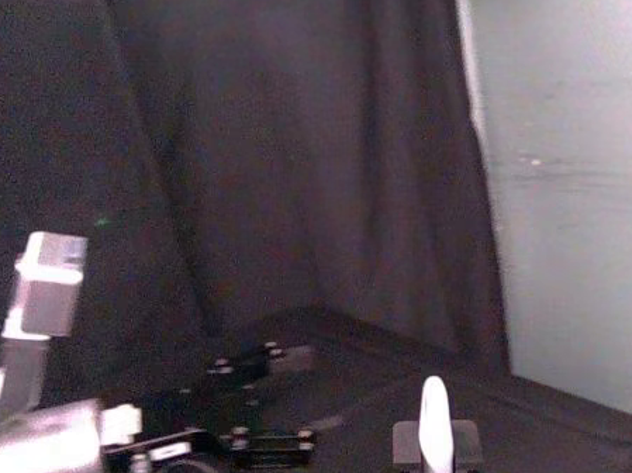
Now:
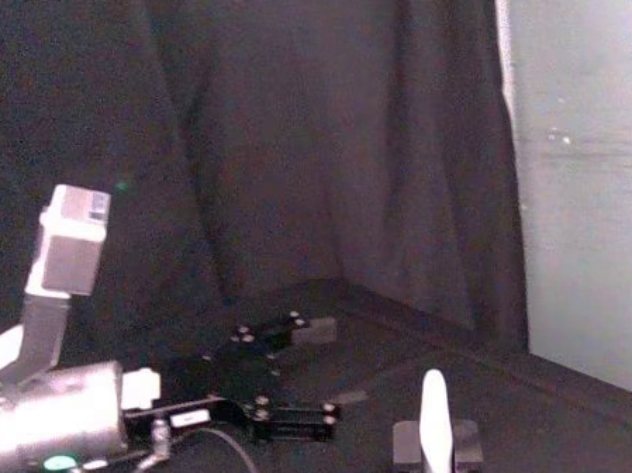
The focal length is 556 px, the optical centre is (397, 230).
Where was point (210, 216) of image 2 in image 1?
[189, 249]
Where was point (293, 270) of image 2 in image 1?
[274, 299]
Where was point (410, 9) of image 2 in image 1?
[379, 41]
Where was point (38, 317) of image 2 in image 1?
[17, 359]
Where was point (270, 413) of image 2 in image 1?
[249, 442]
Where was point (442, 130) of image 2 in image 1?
[415, 156]
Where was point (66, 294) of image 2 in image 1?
[45, 336]
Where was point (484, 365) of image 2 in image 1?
[461, 385]
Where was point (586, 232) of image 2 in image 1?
[558, 250]
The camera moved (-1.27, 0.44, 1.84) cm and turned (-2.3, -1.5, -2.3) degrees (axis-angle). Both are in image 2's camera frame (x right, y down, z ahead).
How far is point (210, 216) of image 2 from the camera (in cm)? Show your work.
Same point in image 1: (189, 249)
Lens distortion: small
Corrected for the turn = (189, 249) rotated by (2.3, 1.5, 2.3) degrees = (205, 219)
Shift in x = 205 - 210 = -5 px, too small to triangulate
Depth by eye ≈ 81.2 cm
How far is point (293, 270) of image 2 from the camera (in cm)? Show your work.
Same point in image 1: (274, 299)
Lens distortion: small
Corrected for the turn = (274, 299) rotated by (2.3, 1.5, 2.3) degrees = (287, 271)
Shift in x = 287 - 293 = -6 px, too small to triangulate
Depth by eye ≈ 89.7 cm
